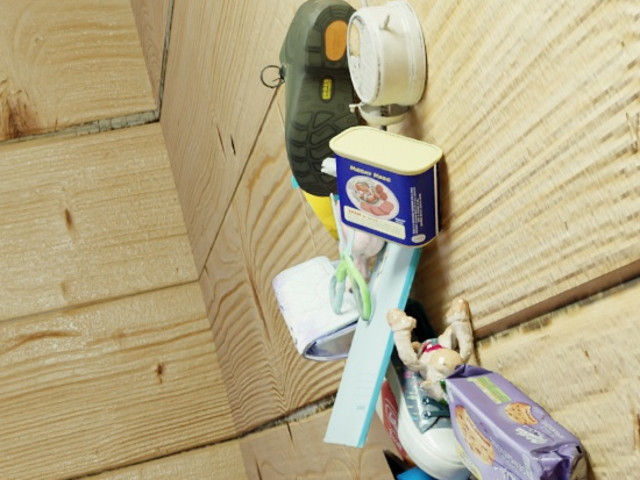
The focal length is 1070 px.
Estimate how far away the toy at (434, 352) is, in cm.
106.2
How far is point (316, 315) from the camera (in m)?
1.32
